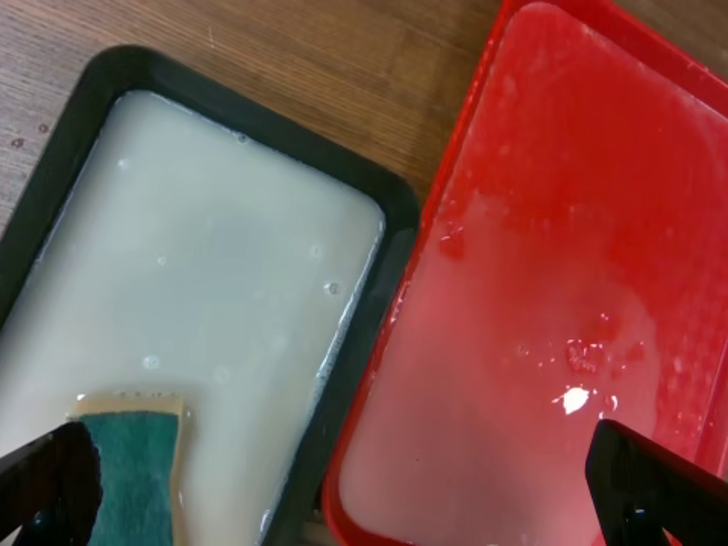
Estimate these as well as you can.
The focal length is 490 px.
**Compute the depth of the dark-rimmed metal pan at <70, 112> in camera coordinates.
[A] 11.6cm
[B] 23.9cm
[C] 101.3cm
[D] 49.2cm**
[B]

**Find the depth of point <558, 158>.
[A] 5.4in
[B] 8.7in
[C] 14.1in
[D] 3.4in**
[C]

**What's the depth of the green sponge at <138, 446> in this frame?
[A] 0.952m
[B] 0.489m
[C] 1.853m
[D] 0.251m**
[D]

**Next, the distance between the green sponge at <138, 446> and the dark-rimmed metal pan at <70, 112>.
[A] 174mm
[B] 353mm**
[A]

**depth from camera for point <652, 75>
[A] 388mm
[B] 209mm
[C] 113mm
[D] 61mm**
[A]

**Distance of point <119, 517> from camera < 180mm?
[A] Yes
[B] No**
[B]

